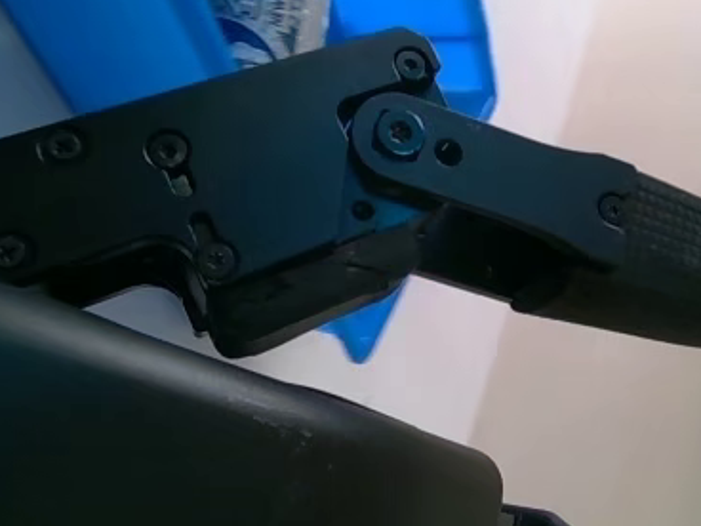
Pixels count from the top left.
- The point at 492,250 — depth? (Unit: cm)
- 9.4cm
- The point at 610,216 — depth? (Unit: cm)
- 9.0cm
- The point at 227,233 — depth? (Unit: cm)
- 8.3cm
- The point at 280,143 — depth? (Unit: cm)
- 8.6cm
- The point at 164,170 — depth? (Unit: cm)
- 8.3cm
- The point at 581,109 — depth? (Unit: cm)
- 79.0cm
